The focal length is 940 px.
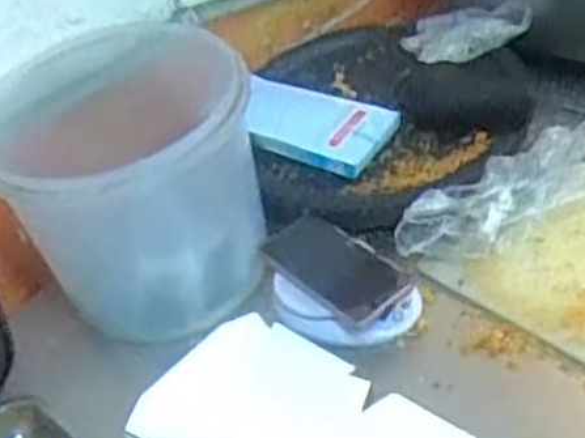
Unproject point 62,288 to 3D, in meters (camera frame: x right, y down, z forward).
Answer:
(-0.239, 0.072, 0.999)

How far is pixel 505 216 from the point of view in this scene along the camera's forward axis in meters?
0.938

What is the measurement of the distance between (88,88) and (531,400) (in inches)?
21.52

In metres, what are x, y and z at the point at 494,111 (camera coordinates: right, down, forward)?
(0.239, -0.128, 1.110)

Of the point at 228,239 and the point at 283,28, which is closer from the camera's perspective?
the point at 228,239

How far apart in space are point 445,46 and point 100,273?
0.520 metres

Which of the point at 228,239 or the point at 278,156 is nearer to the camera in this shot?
the point at 228,239

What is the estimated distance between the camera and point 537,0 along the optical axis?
3.656ft

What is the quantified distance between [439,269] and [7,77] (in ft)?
1.540

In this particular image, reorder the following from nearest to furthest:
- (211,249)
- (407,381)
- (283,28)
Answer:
1. (407,381)
2. (211,249)
3. (283,28)

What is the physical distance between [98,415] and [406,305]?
0.350 m

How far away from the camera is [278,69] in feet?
3.985

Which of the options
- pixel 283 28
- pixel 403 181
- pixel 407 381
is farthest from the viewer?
pixel 283 28

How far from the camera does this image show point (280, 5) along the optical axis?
1208mm

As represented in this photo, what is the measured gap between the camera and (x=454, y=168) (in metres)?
1.028

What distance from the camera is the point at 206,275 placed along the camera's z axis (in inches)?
37.39

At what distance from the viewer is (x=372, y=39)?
47.42 inches

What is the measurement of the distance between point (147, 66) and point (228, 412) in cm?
38.5

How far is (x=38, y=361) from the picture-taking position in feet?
3.232

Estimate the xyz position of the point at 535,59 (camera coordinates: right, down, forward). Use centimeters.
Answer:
(29.4, -19.3, 112.7)

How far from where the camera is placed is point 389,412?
0.823 metres

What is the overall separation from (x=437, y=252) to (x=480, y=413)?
19.1cm
